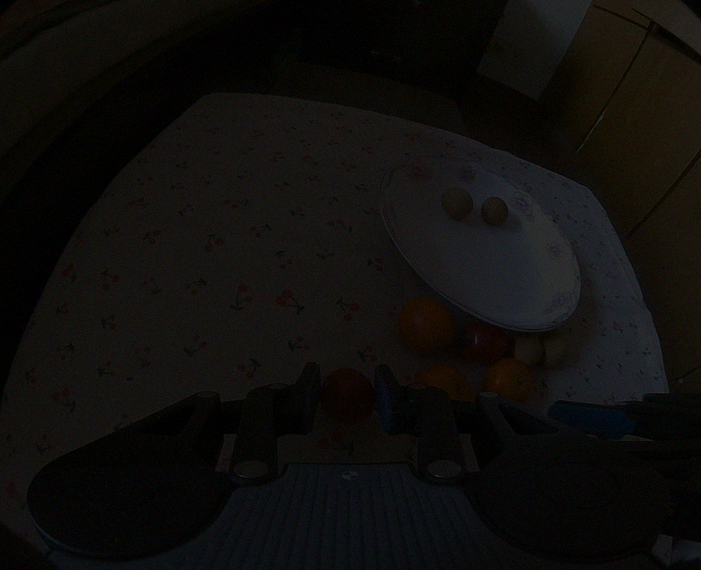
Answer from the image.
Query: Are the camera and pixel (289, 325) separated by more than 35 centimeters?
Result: no
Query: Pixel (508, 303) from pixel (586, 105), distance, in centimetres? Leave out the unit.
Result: 114.8
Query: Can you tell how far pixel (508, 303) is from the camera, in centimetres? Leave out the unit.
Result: 22.9
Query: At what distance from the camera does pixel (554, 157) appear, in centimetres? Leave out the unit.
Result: 101.1
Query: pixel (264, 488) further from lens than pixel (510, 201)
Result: no
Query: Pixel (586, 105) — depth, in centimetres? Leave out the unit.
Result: 78.9
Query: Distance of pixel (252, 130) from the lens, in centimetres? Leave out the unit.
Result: 29.3
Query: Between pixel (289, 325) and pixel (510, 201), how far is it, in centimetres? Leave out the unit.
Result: 24.2
